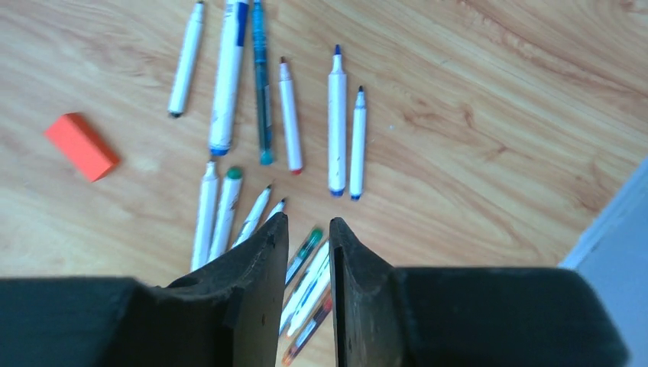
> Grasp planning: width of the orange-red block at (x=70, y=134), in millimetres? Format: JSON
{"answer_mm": 29}
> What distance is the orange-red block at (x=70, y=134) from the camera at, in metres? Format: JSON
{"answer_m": 0.249}
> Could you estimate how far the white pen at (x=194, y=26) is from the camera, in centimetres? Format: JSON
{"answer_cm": 22.9}
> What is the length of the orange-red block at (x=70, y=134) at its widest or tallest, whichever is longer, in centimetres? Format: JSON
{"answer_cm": 5.3}
